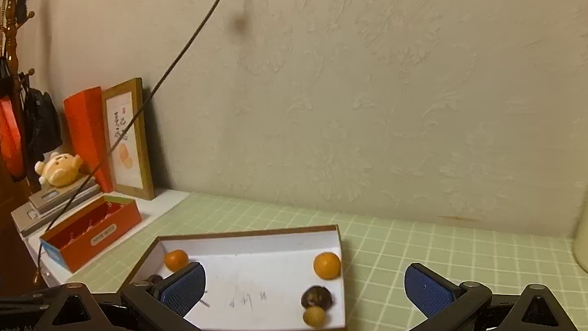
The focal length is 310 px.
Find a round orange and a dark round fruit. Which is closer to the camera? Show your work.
Round orange: pixel (327, 264), depth ≈ 41.9 cm
Dark round fruit: pixel (316, 295), depth ≈ 37.2 cm
Depths: 37.2 < 41.9
Closer: dark round fruit
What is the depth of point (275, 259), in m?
0.491
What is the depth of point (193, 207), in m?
0.697
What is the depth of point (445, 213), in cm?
52.4
